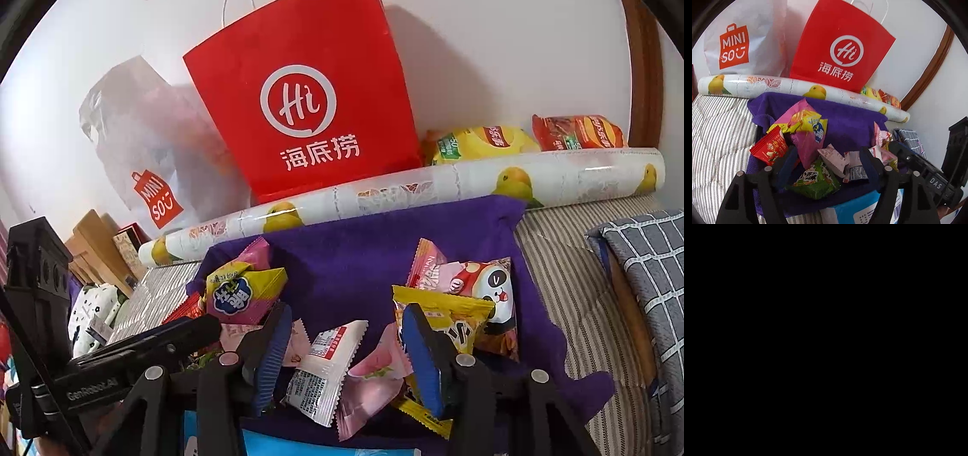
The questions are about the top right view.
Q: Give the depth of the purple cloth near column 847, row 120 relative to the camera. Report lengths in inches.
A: I'd estimate 11.0 in.
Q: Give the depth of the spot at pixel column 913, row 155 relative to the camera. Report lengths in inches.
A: I'd estimate 4.0 in.
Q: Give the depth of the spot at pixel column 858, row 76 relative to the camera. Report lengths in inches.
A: I'd estimate 10.8 in.
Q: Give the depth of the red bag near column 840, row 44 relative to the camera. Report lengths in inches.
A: I'd estimate 7.8 in.
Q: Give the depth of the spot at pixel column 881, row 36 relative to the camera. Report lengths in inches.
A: I'd estimate 7.1 in.
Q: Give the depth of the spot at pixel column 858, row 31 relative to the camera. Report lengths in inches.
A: I'd estimate 6.7 in.
